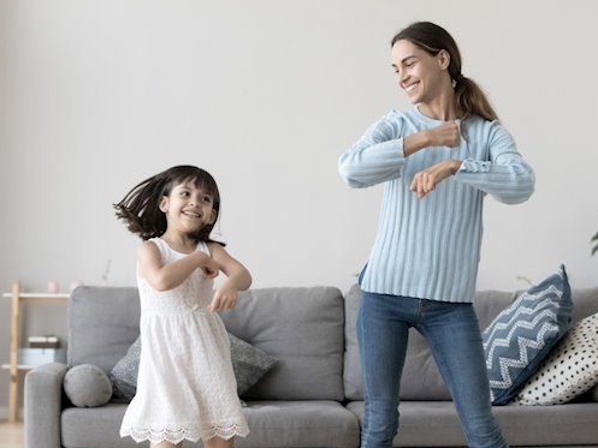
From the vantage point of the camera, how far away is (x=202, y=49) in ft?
20.0

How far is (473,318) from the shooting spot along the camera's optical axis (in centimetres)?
253

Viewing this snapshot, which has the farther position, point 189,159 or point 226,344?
point 189,159

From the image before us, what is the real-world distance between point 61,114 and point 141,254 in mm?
3614

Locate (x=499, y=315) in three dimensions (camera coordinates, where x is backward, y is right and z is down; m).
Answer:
(-3.71, 0.72, 0.33)

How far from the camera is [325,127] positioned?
20.0ft

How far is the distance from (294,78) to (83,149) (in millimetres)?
1289

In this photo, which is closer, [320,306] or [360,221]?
[320,306]

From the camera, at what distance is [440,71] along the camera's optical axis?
8.44 feet

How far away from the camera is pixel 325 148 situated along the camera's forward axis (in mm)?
6086

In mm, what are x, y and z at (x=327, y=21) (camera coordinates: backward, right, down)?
(-6111, 169, -1190)

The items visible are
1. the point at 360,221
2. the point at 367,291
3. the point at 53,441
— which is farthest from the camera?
the point at 360,221

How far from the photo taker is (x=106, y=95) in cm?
608

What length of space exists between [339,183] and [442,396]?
8.29ft

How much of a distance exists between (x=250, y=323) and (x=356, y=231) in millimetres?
2313

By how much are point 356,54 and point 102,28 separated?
4.88 feet

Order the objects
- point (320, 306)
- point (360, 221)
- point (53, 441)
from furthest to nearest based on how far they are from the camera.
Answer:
1. point (360, 221)
2. point (320, 306)
3. point (53, 441)

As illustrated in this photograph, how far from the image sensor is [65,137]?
6053 millimetres

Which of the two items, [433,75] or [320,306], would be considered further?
[320,306]

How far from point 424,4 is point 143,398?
4.03 meters

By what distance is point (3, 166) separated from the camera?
237 inches

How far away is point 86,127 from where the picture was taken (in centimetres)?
606

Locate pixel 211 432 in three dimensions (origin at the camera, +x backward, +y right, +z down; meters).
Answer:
(-2.60, -0.22, 0.52)
